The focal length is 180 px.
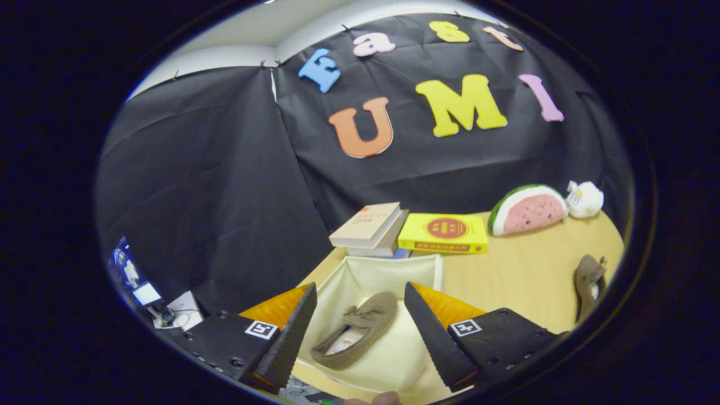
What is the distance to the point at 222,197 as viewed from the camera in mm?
666

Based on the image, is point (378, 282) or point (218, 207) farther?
point (218, 207)

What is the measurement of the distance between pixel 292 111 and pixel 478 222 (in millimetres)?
1124

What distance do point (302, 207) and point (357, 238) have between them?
1.912 ft

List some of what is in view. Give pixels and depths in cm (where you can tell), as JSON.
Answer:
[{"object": "small white plush", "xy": [585, 198]}, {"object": "yellow book", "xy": [444, 232], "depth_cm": 50.7}, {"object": "watermelon-slice plush", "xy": [527, 208]}, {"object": "cream fabric storage box", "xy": [394, 270], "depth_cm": 30.5}]

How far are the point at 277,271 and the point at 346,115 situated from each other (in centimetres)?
103.3

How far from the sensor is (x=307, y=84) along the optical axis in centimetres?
81.5

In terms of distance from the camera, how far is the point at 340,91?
0.777m

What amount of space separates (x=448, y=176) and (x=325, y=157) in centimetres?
65.0

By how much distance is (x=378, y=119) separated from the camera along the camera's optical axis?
30.51 inches

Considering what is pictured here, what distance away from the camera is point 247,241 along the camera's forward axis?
2.476ft

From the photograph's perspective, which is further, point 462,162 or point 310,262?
point 310,262

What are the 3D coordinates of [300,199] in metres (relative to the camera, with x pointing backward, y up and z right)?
(-1.002, 0.039, -0.374)

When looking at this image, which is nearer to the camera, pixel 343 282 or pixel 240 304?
pixel 343 282

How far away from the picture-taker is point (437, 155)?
0.732m

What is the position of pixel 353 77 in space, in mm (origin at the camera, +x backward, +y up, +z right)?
(-713, 769, -62)

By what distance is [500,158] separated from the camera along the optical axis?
604mm

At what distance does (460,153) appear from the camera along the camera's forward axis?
2.247 ft
